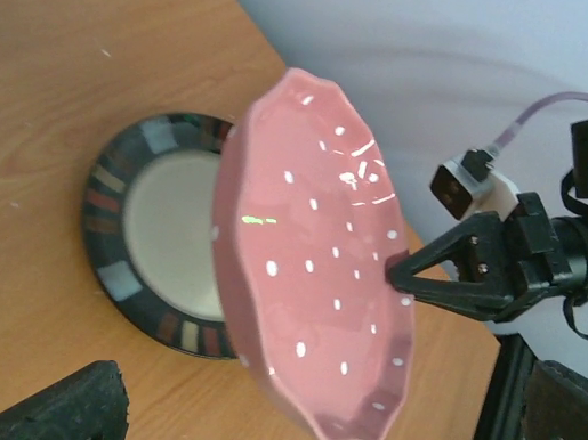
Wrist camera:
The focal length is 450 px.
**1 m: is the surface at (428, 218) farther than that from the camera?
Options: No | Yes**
No

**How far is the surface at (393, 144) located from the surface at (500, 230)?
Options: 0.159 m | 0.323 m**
0.323 m

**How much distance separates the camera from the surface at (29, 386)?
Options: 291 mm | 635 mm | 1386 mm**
291 mm

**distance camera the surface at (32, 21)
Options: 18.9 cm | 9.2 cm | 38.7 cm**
38.7 cm

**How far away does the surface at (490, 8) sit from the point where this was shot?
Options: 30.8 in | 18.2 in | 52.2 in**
18.2 in

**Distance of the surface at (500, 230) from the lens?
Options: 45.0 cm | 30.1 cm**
30.1 cm

